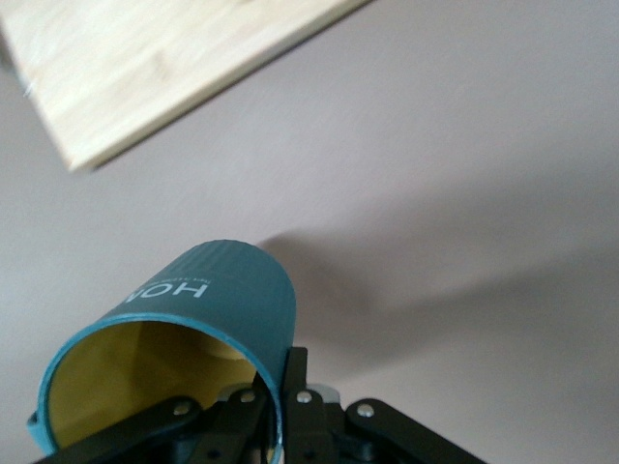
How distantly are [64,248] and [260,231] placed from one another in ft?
0.54

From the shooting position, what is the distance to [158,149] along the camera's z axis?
10.64 inches

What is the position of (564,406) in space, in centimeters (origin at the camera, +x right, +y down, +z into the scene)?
(16.6, 11.4, 24.3)

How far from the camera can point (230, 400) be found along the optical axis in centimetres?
11.6

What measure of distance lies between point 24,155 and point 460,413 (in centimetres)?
37.9

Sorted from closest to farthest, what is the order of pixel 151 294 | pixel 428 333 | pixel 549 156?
pixel 151 294
pixel 549 156
pixel 428 333

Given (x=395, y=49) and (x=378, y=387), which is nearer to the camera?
(x=395, y=49)

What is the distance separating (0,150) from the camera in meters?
0.29

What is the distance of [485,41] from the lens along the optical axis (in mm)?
222

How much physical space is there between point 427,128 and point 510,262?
0.10 metres

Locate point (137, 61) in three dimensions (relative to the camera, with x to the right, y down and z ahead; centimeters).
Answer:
(-11.5, -11.4, 24.6)

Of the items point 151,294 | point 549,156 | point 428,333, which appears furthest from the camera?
point 428,333

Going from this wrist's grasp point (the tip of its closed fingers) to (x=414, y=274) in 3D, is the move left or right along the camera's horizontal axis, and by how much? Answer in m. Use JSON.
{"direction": "right", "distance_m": 0.079}

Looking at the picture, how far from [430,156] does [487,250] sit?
7.1cm

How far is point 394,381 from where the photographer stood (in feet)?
0.86

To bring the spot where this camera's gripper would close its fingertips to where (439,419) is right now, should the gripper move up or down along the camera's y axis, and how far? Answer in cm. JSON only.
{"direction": "down", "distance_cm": 7.0}

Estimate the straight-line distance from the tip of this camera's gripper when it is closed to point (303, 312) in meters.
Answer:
0.10

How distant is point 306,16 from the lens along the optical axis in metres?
0.22

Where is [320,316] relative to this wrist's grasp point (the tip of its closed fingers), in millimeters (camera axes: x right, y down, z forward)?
(17, -1, 102)

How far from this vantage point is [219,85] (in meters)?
0.24

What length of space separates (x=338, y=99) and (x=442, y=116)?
0.07 meters

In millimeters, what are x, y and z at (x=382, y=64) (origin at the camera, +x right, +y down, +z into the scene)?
(44, -107, 234)

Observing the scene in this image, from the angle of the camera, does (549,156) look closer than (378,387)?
Yes

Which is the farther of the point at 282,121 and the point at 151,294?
the point at 282,121

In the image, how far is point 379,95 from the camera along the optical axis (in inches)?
9.35

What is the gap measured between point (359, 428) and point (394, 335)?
6.34 inches

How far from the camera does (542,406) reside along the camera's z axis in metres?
0.25
